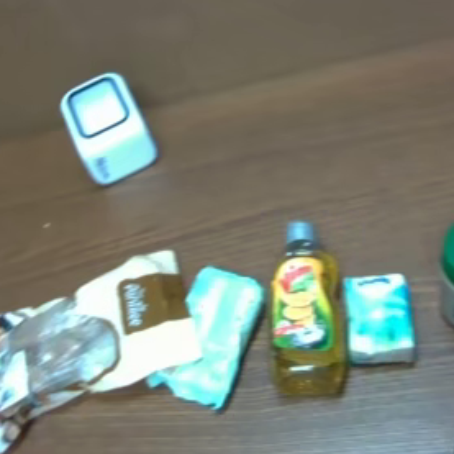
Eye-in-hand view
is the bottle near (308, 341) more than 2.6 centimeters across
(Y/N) Y
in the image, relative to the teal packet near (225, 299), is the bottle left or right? right
